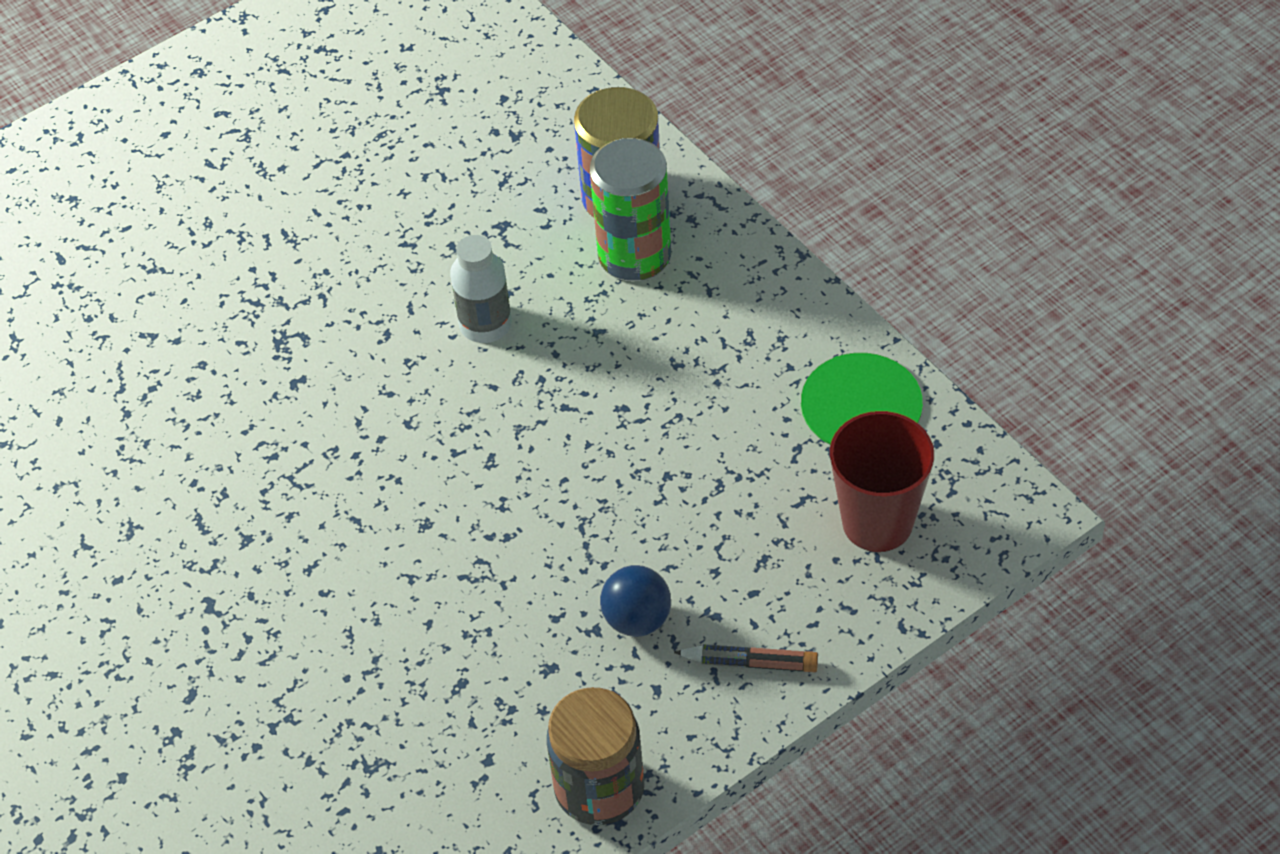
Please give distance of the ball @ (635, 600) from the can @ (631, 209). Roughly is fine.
Looks like 0.4 m.
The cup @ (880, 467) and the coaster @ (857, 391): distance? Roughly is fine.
Estimated: 0.1 m.
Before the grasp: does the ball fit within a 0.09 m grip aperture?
Yep.
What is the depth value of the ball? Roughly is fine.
Roughly 1.9 m.
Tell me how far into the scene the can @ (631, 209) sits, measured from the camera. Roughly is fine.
Around 2.1 m.
